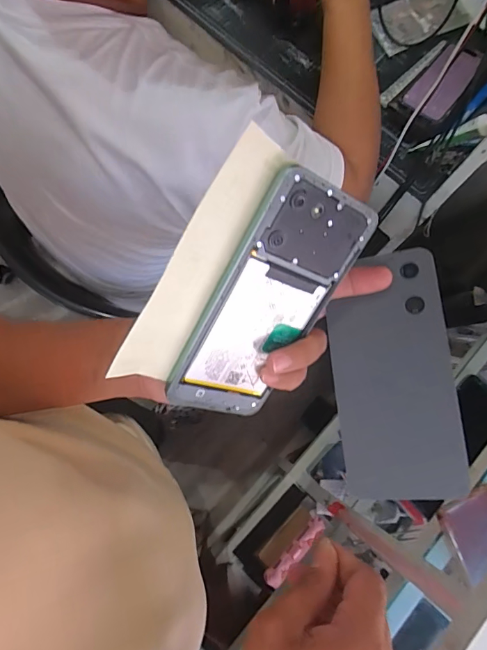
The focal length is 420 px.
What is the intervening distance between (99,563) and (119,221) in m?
0.38

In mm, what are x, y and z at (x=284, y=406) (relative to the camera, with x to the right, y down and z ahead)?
(128, 253, 1308)

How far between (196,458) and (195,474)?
7.4cm

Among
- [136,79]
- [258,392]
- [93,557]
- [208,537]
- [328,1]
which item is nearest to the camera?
[93,557]

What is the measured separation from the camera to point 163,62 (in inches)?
15.39

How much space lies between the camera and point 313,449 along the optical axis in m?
1.01

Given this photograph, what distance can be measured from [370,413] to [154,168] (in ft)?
1.02

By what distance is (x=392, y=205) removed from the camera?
65.1cm

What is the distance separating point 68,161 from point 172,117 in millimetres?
138

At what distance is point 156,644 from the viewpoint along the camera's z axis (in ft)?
0.80

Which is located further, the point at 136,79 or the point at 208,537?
the point at 208,537

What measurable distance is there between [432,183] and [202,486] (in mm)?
1034

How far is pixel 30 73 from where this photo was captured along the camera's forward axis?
39.0cm

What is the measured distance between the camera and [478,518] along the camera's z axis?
1.508ft

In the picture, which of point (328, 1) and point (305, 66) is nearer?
point (328, 1)

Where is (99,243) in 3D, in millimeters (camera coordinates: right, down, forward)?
(-185, -105, 545)

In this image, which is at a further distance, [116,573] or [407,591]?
[407,591]

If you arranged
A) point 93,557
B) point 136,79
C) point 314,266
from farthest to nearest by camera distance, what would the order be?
point 136,79 > point 314,266 > point 93,557

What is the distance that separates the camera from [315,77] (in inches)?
23.21

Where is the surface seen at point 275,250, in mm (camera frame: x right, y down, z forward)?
(18, -43, 244)

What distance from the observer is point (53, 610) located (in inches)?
7.09

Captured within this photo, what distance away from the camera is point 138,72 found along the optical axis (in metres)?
0.39

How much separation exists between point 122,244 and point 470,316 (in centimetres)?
60.5
